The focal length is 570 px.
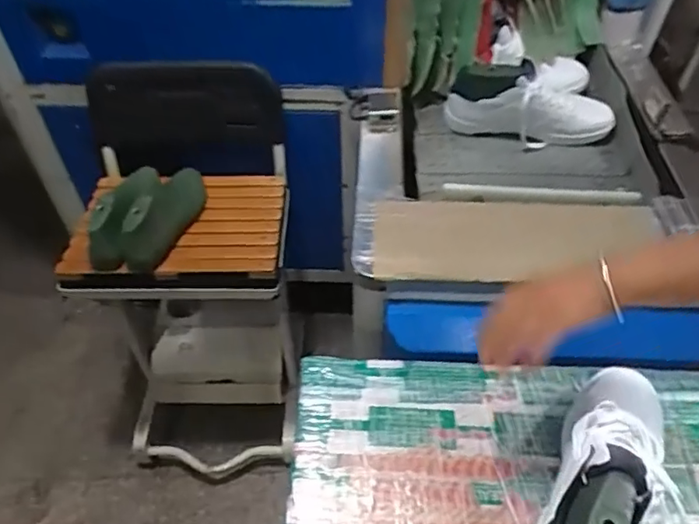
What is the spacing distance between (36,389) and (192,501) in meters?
0.67

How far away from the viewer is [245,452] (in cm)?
139.3

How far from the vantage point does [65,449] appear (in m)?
1.53

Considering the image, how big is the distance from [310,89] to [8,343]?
130.7cm

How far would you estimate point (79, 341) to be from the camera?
1771 millimetres

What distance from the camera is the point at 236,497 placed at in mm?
1364

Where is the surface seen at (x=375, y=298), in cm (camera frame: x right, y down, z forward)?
(3.8, 5.3, 83.5)

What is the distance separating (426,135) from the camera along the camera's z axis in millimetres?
1146

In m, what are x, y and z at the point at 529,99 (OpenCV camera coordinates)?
(0.320, -0.288, 1.005)

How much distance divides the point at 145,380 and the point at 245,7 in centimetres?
89.3

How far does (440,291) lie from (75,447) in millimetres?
1204

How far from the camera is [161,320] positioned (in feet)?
4.54

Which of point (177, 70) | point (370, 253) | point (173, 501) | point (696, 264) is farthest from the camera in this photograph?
point (173, 501)

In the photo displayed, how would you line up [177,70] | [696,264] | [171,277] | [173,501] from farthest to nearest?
[173,501] → [177,70] → [171,277] → [696,264]

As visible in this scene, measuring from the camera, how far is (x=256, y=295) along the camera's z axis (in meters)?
1.02

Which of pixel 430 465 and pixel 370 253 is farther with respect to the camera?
pixel 370 253

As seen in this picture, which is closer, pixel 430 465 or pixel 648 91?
pixel 430 465

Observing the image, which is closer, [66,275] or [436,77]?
[66,275]

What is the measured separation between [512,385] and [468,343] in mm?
93

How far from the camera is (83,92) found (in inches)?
44.85

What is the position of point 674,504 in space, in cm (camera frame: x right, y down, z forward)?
(36.8, 27.5, 64.1)

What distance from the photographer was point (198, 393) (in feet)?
4.59

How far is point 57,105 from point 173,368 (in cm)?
64.3
